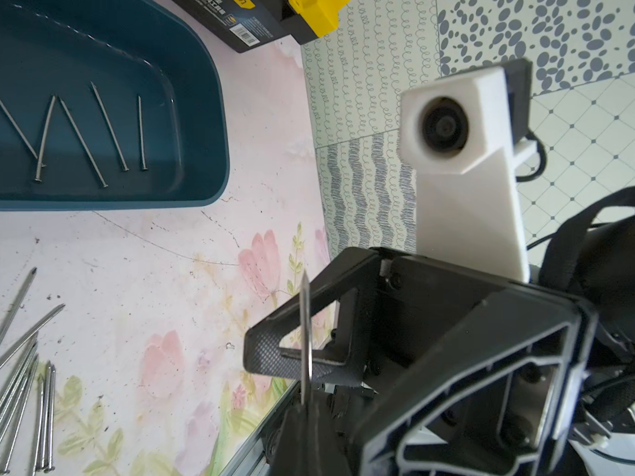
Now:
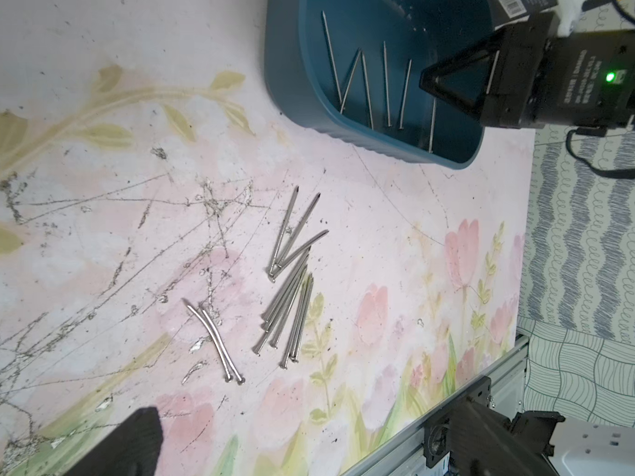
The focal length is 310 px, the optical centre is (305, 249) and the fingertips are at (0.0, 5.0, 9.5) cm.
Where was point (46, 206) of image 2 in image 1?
out of view
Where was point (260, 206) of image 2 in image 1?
out of view
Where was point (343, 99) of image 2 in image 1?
[39, 155]
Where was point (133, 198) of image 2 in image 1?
out of view
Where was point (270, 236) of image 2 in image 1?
out of view
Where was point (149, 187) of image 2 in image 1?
out of view
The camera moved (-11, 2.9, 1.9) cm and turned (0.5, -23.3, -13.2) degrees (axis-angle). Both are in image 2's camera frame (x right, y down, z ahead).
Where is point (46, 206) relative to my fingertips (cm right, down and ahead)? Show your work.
Match in image 1: out of view, so can't triangulate
Depth ≈ 17.0 cm
Right of the camera ≈ -14.3 cm
Down from the camera ≈ -2.2 cm
From the fingertips = (right, down, depth) - fingertips = (-14.3, -2.2, 17.0) - (0.0, 5.0, 9.5) = (-14.3, -7.2, 7.5) cm
If I closed now, would that point be between the fingertips? no
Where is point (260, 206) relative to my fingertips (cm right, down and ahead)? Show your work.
Match in image 1: out of view, so can't triangulate
Depth ≈ 25.0 cm
Right of the camera ≈ -3.7 cm
Down from the camera ≈ -3.2 cm
From the fingertips = (right, down, depth) - fingertips = (-3.7, -3.2, 25.0) - (0.0, 5.0, 9.5) = (-3.7, -8.2, 15.5) cm
If I closed now, would that point be between the fingertips? no
